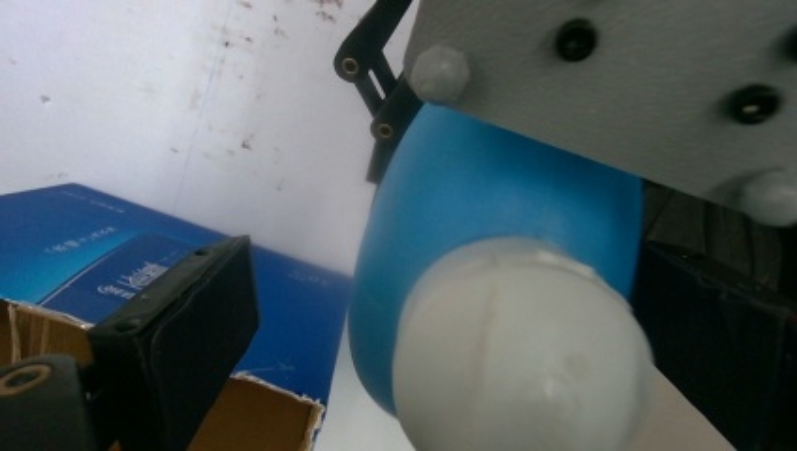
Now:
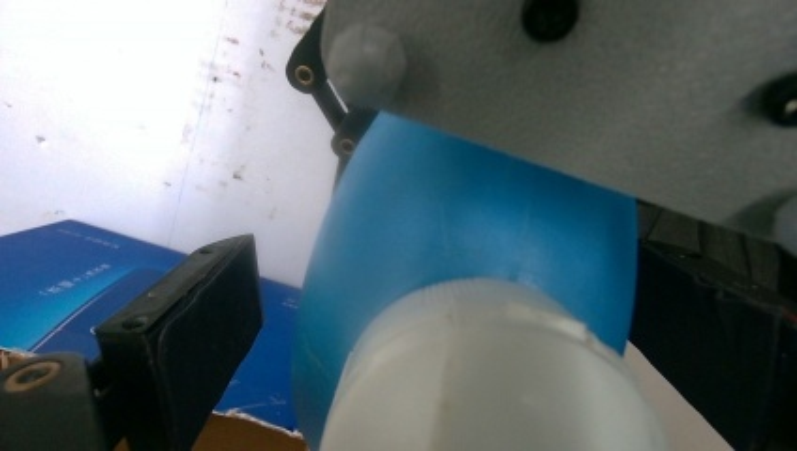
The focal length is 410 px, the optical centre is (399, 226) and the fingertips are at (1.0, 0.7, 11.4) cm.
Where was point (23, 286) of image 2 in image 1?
[29, 244]
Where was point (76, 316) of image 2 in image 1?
[83, 274]
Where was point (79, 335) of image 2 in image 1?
[87, 293]
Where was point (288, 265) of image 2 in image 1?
[294, 238]
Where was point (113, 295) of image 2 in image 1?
[120, 256]
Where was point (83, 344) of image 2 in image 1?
[92, 303]
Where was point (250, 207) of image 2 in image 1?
[258, 177]
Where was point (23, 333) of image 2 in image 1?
[31, 288]
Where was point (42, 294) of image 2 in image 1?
[48, 252]
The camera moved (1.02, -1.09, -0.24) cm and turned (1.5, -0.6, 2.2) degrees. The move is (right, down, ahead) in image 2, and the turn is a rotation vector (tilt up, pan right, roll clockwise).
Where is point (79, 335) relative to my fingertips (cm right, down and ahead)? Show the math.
Same point in image 1: (87, 293)
Lens distortion: small
Without the rotation = (87, 293) rotated by (-1.5, 0.6, -2.2) degrees = (95, 315)
Parallax in y = 315 - 335 = -20 px
Pixels from centre = 315 - 226 = 89 px
Depth = (focal length * move down - pixels from centre * move ahead) / parallax = (410 * (-1.09) - 89 * (-0.24)) / (-20) = (-446.9 - (-21.36)) / (-20) = -425.54 / (-20) = 21.3 cm
Right of the camera ~ -16.8 cm
Down from the camera ~ 5.8 cm
Offset = (right, down, depth) - fingertips = (-16.8, 5.8, 21.3) - (1.0, 0.7, 11.4) = (-17.8, 5.1, 9.9) cm
Between the fingers? no
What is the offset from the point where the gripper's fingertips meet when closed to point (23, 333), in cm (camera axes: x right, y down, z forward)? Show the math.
Same point in image 1: (31, 288)
Lens distortion: small
Without the rotation = (31, 288) rotated by (-1.5, 0.6, -2.2) degrees = (40, 312)
Parallax in y = 312 - 333 = -21 px
Pixels from centre = 312 - 226 = 86 px
Depth = (focal length * move down - pixels from centre * move ahead) / parallax = (410 * (-1.09) - 86 * (-0.24)) / (-21) = (-446.9 - (-20.64)) / (-21) = -426.26 / (-21) = 20.3 cm
Right of the camera ~ -18.8 cm
Down from the camera ~ 5.4 cm
Offset = (right, down, depth) - fingertips = (-18.8, 5.4, 20.3) - (1.0, 0.7, 11.4) = (-19.8, 4.7, 8.9) cm
Between the fingers? no
